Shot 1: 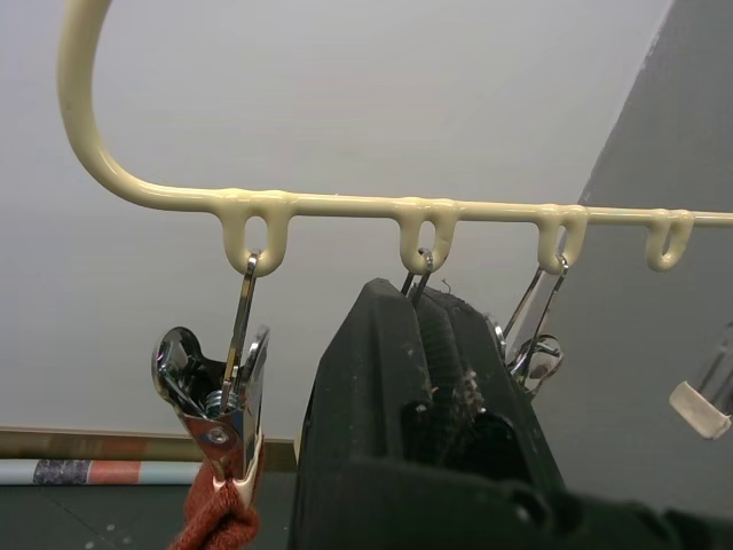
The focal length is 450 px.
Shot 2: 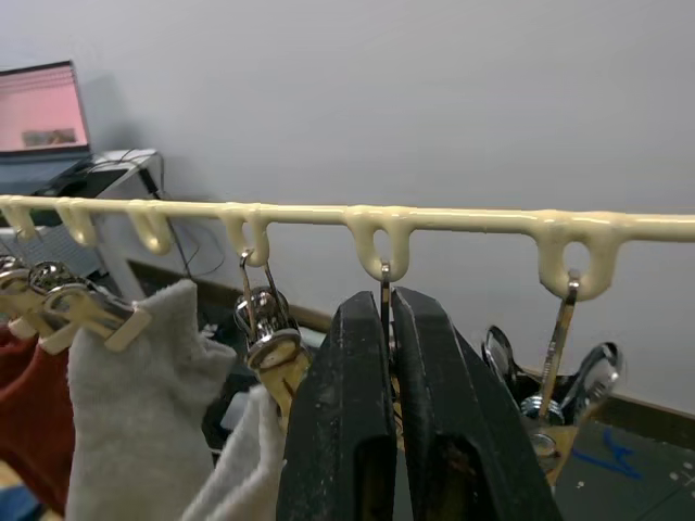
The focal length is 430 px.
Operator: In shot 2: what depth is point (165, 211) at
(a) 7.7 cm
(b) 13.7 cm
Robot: (b)
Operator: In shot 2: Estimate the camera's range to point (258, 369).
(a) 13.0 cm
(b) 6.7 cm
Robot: (a)
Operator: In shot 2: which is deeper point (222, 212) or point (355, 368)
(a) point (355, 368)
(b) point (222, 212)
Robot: (b)
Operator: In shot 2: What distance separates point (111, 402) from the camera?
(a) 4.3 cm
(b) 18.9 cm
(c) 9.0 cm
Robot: (b)
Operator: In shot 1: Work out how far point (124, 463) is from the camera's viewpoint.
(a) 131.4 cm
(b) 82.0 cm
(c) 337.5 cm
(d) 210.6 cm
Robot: (b)
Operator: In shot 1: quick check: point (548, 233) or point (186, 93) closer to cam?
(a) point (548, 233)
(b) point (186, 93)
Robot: (a)
